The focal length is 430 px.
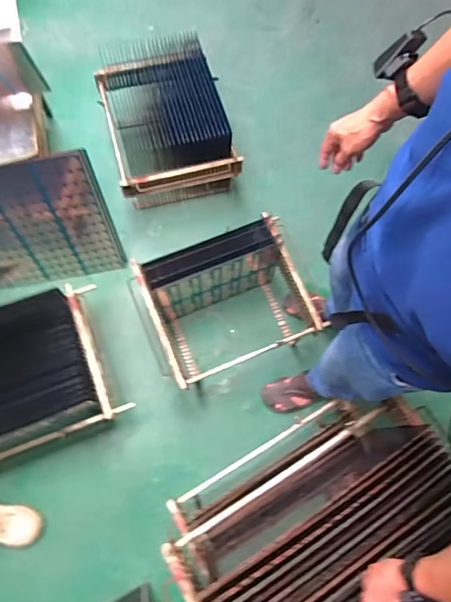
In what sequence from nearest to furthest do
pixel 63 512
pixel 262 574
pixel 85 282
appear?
1. pixel 262 574
2. pixel 63 512
3. pixel 85 282

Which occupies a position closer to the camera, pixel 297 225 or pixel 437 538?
pixel 437 538

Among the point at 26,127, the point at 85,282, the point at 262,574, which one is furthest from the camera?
the point at 85,282

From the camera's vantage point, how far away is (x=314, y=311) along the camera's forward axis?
1.263 m

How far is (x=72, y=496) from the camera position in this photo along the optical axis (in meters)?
1.316

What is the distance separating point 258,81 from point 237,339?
1210 mm

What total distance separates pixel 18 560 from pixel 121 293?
874 millimetres

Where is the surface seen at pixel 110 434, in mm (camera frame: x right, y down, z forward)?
(-367, 424, 1354)

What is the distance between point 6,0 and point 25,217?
60.5 centimetres

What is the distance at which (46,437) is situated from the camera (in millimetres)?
1185

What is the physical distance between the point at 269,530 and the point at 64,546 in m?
0.677

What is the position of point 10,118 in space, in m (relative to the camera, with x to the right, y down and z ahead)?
(-0.560, -0.476, 1.110)

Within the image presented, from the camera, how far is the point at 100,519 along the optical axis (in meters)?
1.302

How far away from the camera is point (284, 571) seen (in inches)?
27.72

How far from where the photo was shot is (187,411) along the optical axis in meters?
1.398

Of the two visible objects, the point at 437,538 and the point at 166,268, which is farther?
the point at 166,268

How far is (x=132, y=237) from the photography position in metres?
1.601

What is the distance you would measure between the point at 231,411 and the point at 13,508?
2.285 feet

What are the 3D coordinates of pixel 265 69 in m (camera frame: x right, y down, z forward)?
(0.183, -1.063, 1.951)

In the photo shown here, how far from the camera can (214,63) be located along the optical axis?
193.1 cm

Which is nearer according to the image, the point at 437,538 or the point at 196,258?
the point at 437,538

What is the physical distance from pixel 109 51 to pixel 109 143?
1.402ft

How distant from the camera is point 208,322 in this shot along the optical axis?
151.0 centimetres
